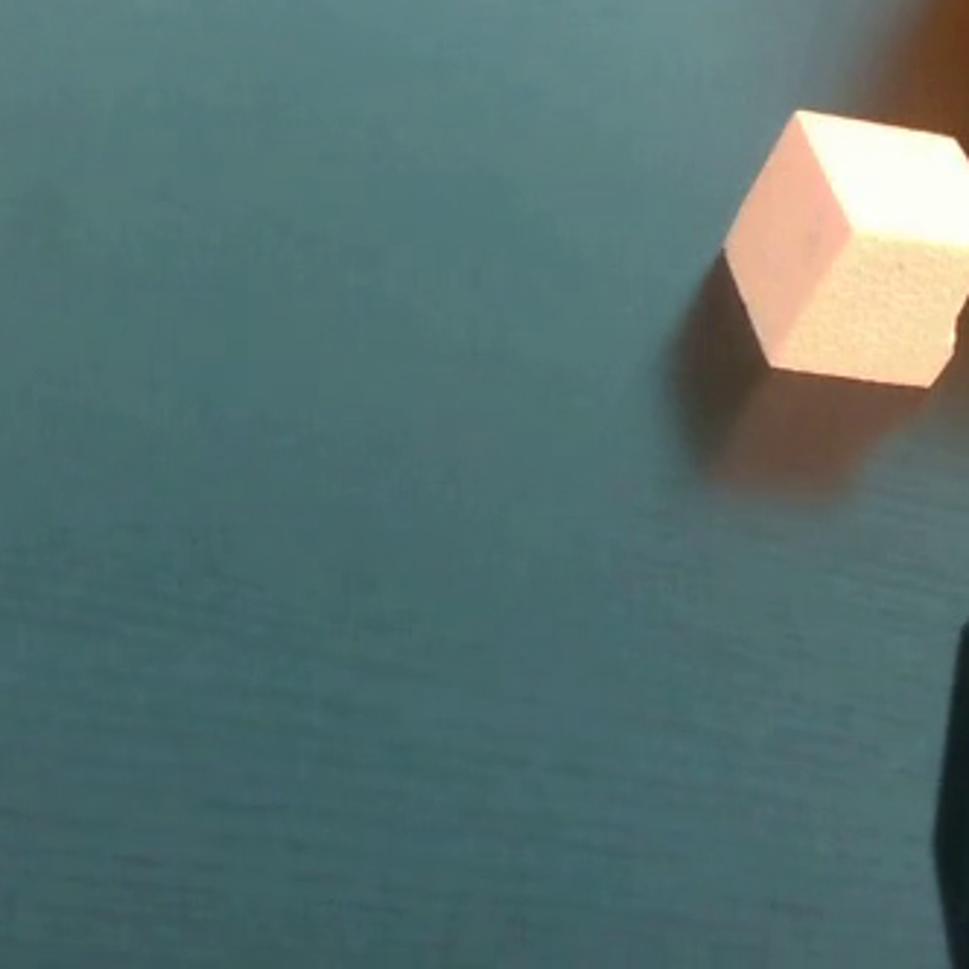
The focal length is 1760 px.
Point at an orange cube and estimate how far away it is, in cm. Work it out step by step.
Pixel: (862, 240)
Edge pixels: (849, 374), (893, 130)
Span in the image = √((893 - 849)² + (374 - 130)²) = 248 px
Physical span ≈ 5.0 cm
Distance from the camera = focal length · physical span / span in the image = 1760 · 5.0 / 248 = 35.5 cm
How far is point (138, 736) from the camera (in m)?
0.247
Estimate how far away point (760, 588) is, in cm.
30.6
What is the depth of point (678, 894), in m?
0.254
